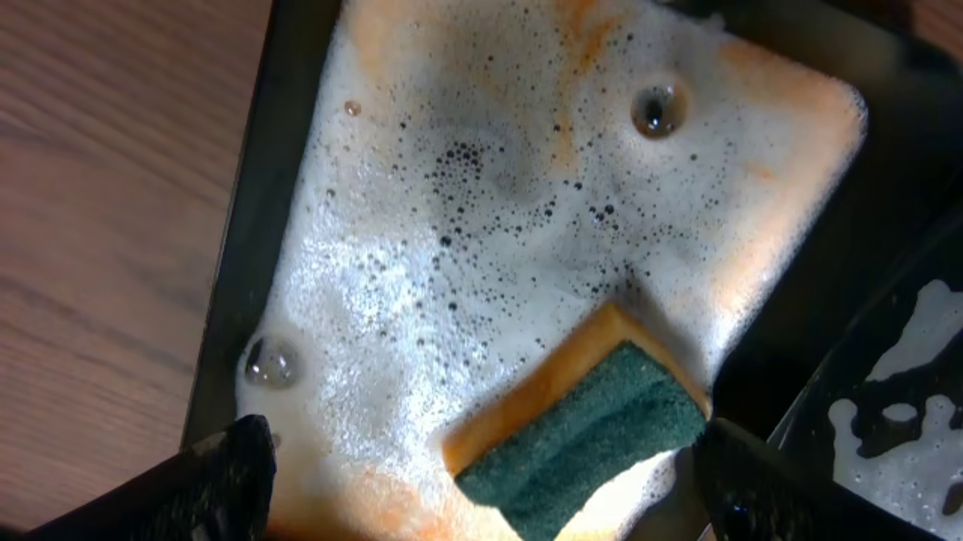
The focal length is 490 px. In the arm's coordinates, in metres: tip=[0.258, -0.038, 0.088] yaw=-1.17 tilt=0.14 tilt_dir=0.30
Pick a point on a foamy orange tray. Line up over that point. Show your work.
Foamy orange tray: at (450, 226)
Spot straight below the gripper: (480, 283)
Offset right in the image: about -0.010 m
Offset up in the image: about 0.023 m
Image right, in the arm's axes = (cos(yaw), sin(yaw)) = (cos(-1.17), sin(-1.17)) = (0.390, -0.921)
Image up, in the arm's axes = (-sin(yaw), cos(yaw)) = (0.921, 0.390)
Move = offset right * image right + offset up * image up = -0.010 * (0.390, -0.921) + 0.023 * (0.921, 0.390) = (0.017, 0.018) m
New position = tip + move = (0.258, -0.038) + (0.017, 0.018) = (0.275, -0.020) m
Distance to move = sqrt(0.017^2 + 0.018^2) = 0.025 m
Lined up to begin with (within 0.02 m)? 0.025 >= 0.02, so no
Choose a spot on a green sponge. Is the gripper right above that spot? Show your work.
Green sponge: at (592, 429)
Spot straight below the gripper: (480, 283)
Offset right in the image: about 0.040 m
Offset up in the image: about -0.045 m
Image right, in the arm's axes = (cos(yaw), sin(yaw)) = (cos(-1.17), sin(-1.17)) = (0.390, -0.921)
Image up, in the arm's axes = (-sin(yaw), cos(yaw)) = (0.921, 0.390)
Move = offset right * image right + offset up * image up = 0.040 * (0.390, -0.921) + (-0.045) * (0.921, 0.390) = (-0.026, -0.054) m
New position = tip + move = (0.258, -0.038) + (-0.026, -0.054) = (0.232, -0.092) m
Distance to move = sqrt((-0.026)^2 + (-0.054)^2) = 0.060 m
Lined up (within 0.02 m)? 0.060 >= 0.02, so no
